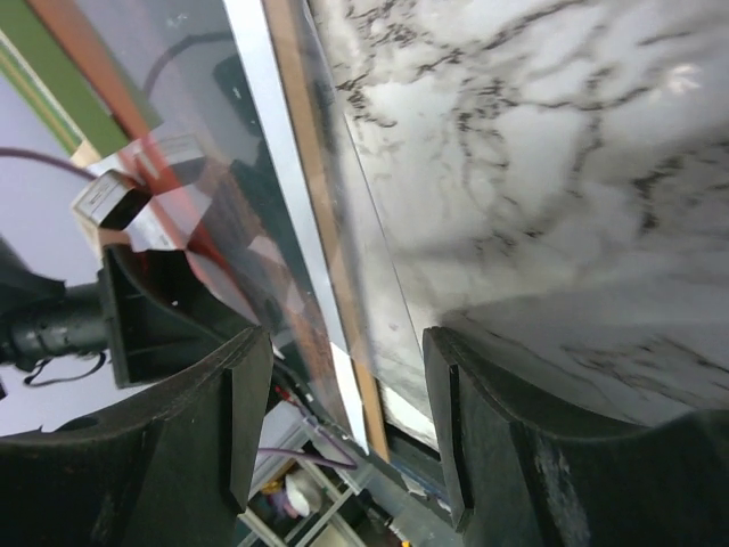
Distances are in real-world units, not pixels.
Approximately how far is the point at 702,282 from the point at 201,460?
9.1cm

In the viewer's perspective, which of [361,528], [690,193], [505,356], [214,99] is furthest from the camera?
[361,528]

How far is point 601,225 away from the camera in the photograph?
76mm

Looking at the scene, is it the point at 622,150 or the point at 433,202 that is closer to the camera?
the point at 622,150

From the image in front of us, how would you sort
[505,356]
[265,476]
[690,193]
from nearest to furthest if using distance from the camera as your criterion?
1. [690,193]
2. [505,356]
3. [265,476]

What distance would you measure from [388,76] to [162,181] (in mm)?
260

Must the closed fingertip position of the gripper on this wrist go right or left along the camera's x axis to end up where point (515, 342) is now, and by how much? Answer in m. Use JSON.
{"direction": "right", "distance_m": 0.046}

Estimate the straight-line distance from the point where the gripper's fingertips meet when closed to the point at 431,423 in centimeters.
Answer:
10.4

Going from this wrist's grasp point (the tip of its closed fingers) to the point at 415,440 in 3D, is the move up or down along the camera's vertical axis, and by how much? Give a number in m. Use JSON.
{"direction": "down", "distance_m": 0.085}

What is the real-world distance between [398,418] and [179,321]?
7.07 inches

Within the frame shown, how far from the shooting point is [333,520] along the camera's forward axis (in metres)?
2.700

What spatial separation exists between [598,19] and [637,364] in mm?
67

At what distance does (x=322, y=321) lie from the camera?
0.240 m

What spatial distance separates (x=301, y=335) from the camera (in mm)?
302

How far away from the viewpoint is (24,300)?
33.3 centimetres

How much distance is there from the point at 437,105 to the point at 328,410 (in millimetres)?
387

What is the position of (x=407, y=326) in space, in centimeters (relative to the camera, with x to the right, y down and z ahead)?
(1.4, 1.8, 16.4)

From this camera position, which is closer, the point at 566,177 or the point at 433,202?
the point at 566,177

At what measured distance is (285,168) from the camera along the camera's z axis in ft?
0.486

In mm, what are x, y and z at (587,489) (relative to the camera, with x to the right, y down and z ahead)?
(25, 24, 50)

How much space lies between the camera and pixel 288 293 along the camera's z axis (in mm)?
254

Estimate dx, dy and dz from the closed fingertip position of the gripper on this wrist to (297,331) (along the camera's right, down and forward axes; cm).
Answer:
(-4.1, 1.8, 15.4)

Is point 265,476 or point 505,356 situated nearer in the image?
point 505,356

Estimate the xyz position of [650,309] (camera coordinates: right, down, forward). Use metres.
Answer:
(0.051, 0.006, 0.080)

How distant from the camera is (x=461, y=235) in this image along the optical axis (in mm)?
106

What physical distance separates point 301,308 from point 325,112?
15.6cm

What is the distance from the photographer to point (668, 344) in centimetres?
8.2
